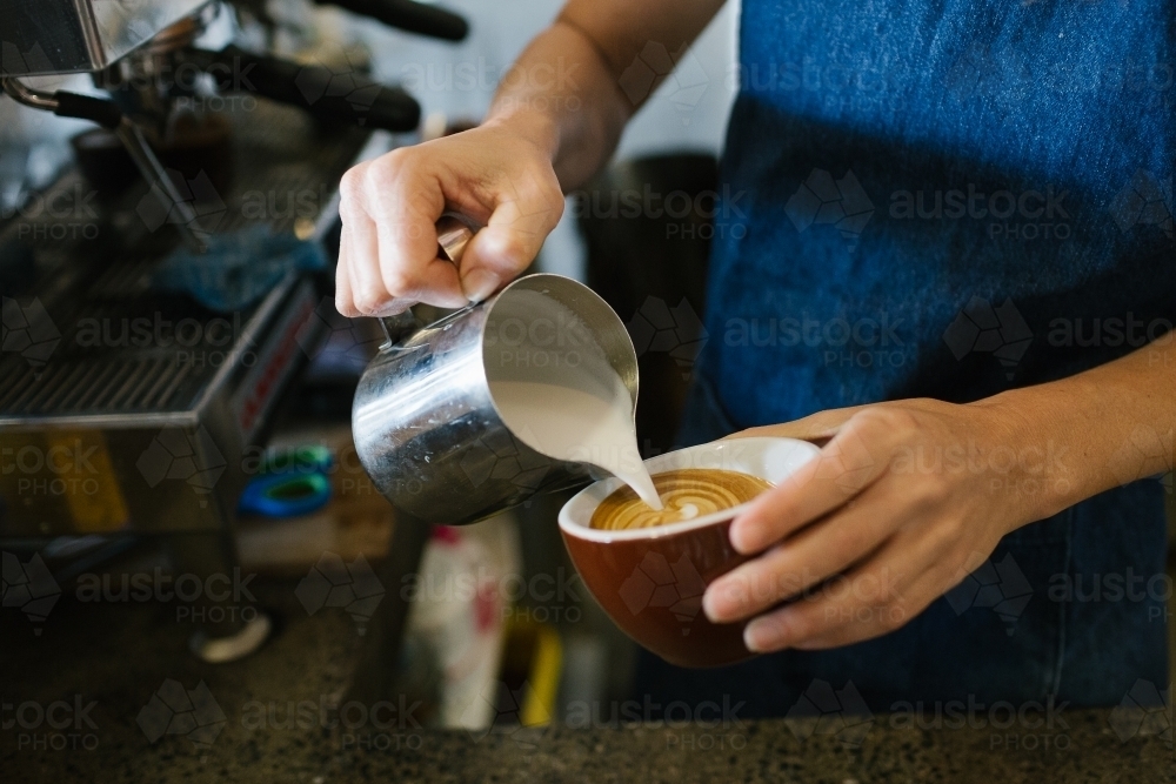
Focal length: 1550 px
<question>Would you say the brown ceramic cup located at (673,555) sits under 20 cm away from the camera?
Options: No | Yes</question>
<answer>No</answer>
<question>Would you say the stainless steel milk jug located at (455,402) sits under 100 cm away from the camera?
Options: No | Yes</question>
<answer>Yes</answer>
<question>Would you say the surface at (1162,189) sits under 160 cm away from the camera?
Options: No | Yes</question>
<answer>Yes</answer>
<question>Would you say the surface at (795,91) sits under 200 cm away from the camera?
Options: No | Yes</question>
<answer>Yes</answer>
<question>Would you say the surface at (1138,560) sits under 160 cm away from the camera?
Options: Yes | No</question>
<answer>Yes</answer>
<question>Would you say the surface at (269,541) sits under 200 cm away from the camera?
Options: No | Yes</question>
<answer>Yes</answer>
